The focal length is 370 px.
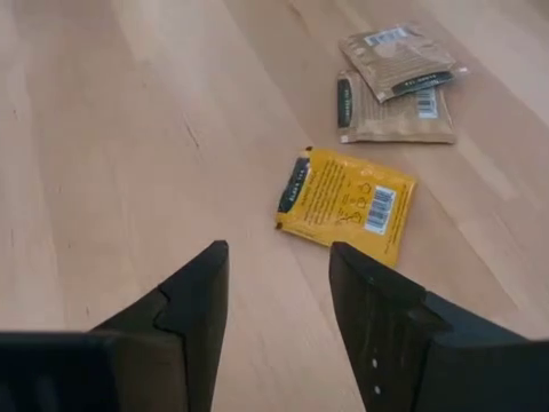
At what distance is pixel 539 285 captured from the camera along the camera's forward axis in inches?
8.36

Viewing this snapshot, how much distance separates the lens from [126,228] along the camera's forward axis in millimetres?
239

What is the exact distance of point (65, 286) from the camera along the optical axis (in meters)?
0.223

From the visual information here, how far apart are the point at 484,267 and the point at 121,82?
29.1 cm

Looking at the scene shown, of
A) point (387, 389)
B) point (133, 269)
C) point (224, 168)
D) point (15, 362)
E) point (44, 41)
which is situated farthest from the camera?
point (44, 41)

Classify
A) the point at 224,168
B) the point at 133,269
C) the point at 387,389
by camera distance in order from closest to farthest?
the point at 387,389, the point at 133,269, the point at 224,168

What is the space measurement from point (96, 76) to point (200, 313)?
0.299 m

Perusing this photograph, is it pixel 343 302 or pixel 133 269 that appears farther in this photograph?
pixel 133 269

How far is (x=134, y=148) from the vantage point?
0.267 m

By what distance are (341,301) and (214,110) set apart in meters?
0.216

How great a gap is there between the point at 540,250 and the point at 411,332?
0.199 m

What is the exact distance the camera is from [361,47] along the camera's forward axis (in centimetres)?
29.9

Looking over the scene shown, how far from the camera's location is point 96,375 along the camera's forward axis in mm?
34

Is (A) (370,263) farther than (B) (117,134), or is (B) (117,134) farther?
(B) (117,134)

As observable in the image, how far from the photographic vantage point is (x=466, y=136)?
0.845 ft

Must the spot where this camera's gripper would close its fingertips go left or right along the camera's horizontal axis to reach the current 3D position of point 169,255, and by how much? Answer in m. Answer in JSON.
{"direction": "left", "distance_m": 0.067}

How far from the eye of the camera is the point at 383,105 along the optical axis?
0.883 feet

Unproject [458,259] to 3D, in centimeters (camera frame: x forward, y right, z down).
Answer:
(22.1, 10.4, 3.0)

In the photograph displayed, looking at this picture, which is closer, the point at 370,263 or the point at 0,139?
the point at 370,263

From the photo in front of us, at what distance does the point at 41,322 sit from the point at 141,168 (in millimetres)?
117

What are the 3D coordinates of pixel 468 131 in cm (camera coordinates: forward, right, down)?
(25.9, 12.9, -5.0)

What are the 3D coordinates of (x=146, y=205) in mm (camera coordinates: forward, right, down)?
(246, -87, 0)

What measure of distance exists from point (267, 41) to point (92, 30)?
0.545 ft

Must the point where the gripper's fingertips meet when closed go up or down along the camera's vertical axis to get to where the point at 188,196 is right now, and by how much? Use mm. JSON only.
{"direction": "up", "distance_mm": 25}

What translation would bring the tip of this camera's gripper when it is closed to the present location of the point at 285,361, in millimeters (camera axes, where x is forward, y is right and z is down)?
(90, 4, 65)

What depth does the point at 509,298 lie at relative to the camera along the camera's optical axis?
0.690ft

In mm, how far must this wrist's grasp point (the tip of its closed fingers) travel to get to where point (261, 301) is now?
112
